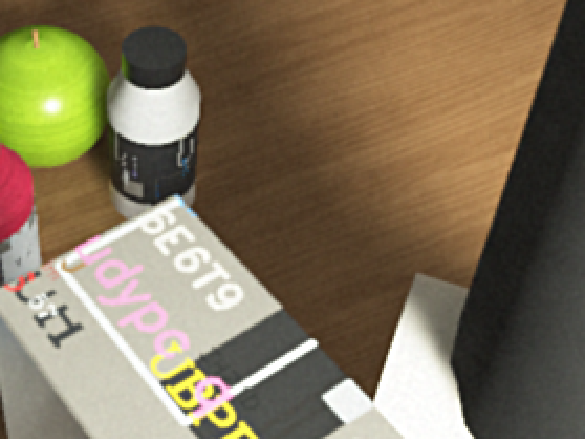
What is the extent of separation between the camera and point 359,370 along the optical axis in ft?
1.827

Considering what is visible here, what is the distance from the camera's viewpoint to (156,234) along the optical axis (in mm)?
324

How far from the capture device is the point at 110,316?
12.00 inches

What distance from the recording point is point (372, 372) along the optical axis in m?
0.557

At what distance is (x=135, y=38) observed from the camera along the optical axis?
540 millimetres

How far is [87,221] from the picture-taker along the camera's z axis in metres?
0.596

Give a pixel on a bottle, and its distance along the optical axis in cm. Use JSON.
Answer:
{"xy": [152, 122], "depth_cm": 54.5}

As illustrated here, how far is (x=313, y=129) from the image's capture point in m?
0.654
